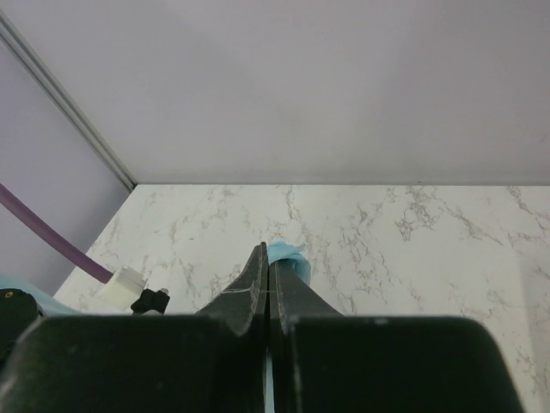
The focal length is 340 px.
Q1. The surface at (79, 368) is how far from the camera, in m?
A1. 0.031 m

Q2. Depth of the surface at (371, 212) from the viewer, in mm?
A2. 650 mm

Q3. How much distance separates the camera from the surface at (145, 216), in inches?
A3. 33.8 in

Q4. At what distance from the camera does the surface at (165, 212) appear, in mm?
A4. 848 mm

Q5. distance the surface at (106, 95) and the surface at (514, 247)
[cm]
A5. 86.1 cm

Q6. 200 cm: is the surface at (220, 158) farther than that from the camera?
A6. no

